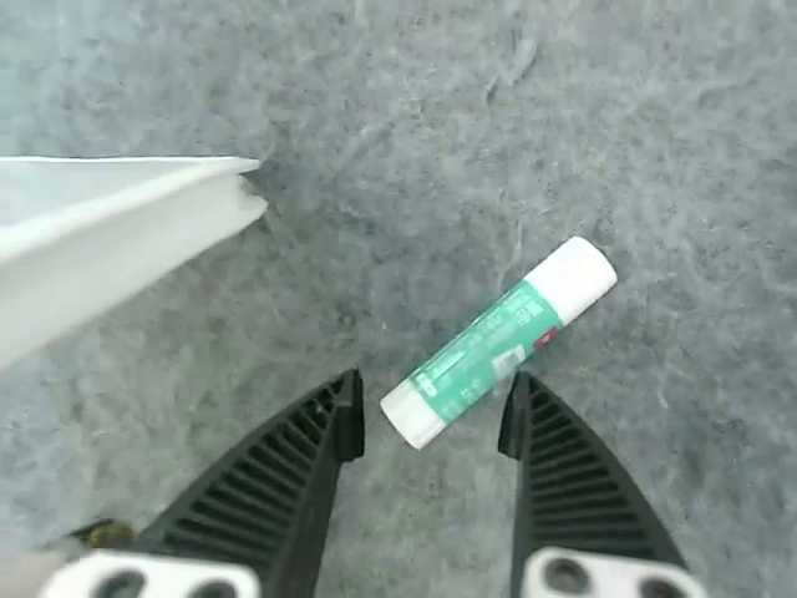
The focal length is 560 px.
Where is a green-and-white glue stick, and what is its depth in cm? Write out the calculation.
Position in the image: (574, 277)
Edge pixels: (396, 429), (600, 254)
Size in the image = sqrt((600 - 396)^2 + (429 - 254)^2) = 269 px
Real size: about 8.1 cm
Distance = focal length * real size / size in the image = 560 * 8.1 / 269 = 16.9 cm
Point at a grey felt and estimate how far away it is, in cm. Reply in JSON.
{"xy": [441, 137], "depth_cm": 21.2}
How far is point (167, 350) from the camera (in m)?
0.211
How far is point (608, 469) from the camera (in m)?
0.097
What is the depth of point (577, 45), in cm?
21.0
